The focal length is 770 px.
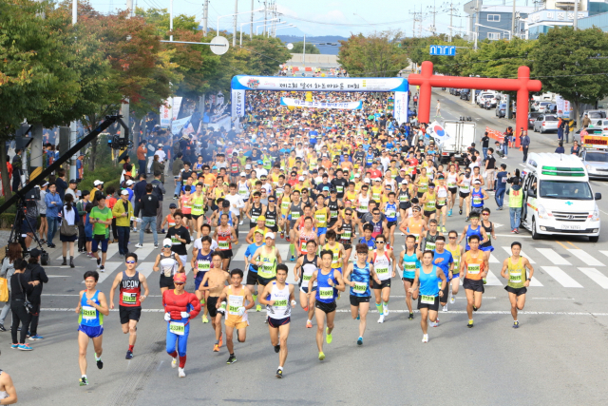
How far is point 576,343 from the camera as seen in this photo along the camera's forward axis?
41.6 feet

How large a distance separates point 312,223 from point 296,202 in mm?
3320

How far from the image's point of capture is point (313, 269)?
12.4 m

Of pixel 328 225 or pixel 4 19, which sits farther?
pixel 328 225

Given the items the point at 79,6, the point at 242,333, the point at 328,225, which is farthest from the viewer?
the point at 79,6

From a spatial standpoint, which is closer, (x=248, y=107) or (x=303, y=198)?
(x=303, y=198)

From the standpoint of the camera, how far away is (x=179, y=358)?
10.8 meters

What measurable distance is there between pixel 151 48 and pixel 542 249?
17.3 meters

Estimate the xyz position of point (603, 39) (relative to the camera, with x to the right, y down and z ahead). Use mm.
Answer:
(20726, -11299, 53469)

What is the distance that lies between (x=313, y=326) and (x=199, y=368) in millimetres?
2973

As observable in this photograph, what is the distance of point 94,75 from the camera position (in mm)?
22844

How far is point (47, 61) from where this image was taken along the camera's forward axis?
1792 centimetres

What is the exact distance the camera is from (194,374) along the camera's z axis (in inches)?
425

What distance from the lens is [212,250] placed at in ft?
44.2

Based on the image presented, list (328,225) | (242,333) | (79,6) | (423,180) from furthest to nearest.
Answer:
1. (79,6)
2. (423,180)
3. (328,225)
4. (242,333)

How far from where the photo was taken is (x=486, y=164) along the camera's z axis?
31547 millimetres

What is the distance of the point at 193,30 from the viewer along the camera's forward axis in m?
52.5

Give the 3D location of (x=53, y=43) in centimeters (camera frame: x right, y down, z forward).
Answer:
(-593, -378, 1831)

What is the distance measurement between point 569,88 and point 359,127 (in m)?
15.8

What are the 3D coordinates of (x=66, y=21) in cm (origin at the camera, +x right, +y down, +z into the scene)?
(-724, -554, 2362)

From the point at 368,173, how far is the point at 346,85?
2153cm

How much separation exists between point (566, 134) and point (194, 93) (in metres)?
25.5

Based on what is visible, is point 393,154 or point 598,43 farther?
point 598,43
